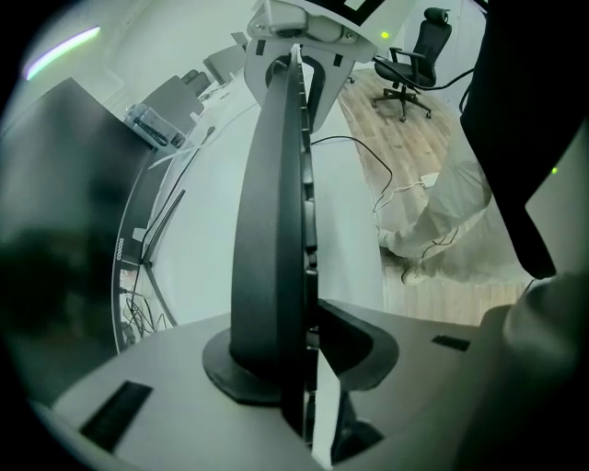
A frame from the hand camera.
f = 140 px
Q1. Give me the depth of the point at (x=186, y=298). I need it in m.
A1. 0.207 m

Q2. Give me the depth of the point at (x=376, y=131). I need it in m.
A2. 1.020 m

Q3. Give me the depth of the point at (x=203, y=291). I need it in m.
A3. 0.197 m

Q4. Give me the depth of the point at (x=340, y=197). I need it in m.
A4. 0.165 m

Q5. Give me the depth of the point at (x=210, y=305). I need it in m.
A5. 0.186 m

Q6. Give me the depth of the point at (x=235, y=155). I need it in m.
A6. 0.264 m

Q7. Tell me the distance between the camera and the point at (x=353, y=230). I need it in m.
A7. 0.150 m

